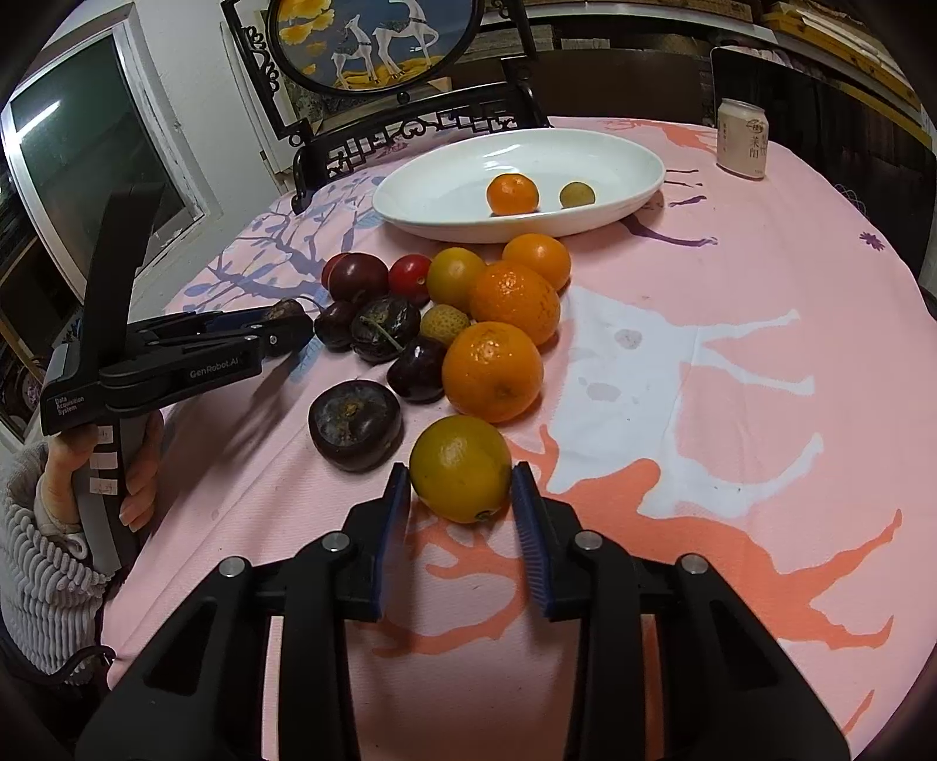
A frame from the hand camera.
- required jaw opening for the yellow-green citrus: 3.5 cm
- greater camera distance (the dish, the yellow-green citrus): the dish
